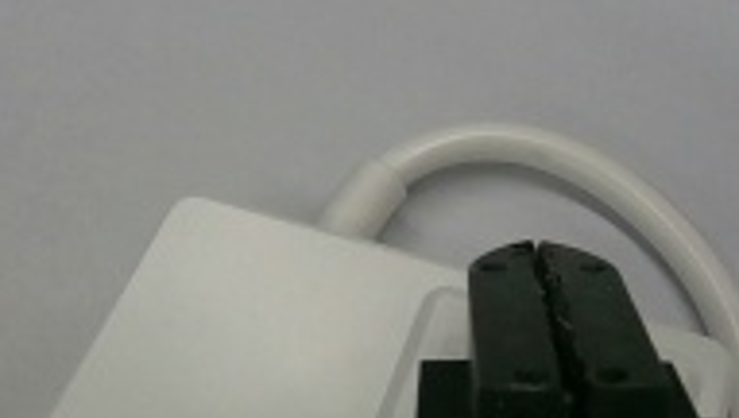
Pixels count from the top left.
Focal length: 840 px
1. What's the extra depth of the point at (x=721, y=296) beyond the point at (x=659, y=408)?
0.058 metres
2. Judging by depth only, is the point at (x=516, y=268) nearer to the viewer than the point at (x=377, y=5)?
yes
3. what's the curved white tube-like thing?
a white cable
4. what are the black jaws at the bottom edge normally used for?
gripping and holding objects
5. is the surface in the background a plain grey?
Yes, it's a plain grey surface.
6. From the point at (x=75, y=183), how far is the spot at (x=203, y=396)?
0.068 metres
